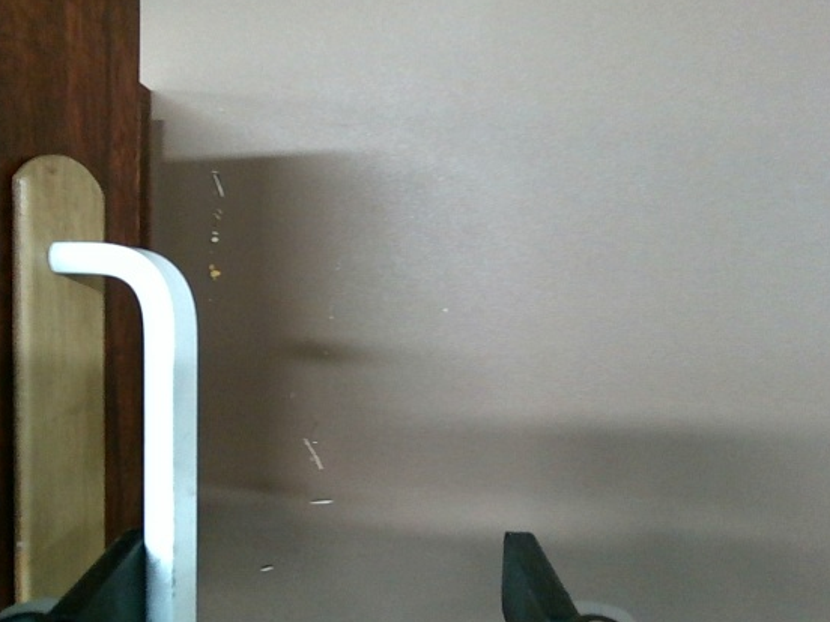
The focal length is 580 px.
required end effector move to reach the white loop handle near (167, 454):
Left: 3.7 centimetres, then up: 3.4 centimetres, then back: 2.5 centimetres.
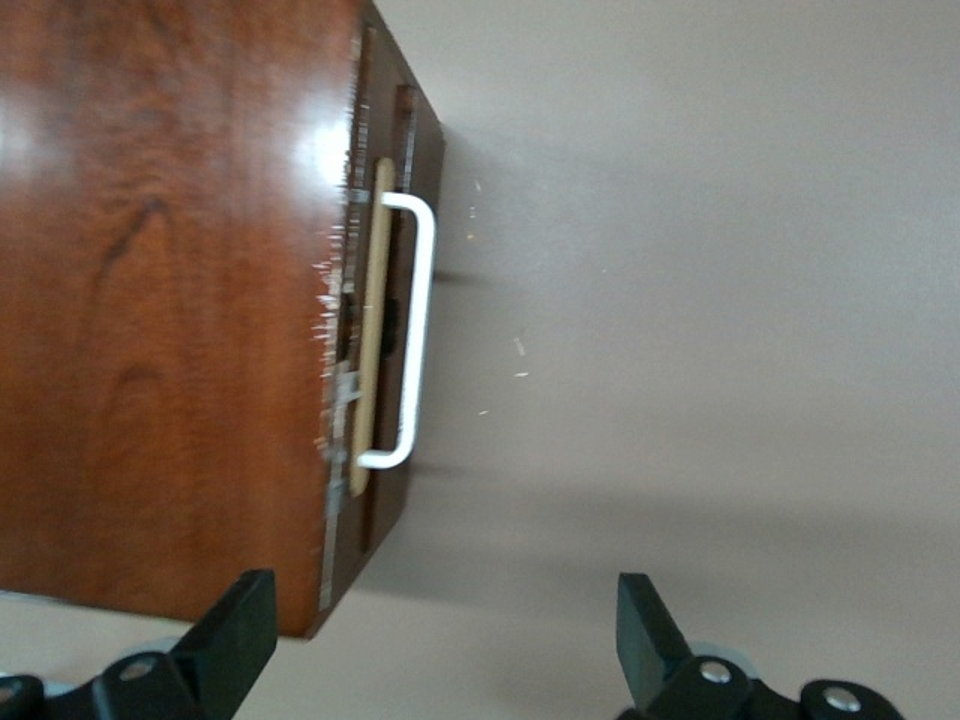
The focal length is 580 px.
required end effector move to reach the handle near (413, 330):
Left: 3.2 centimetres, then up: 6.7 centimetres, then forward: 18.7 centimetres.
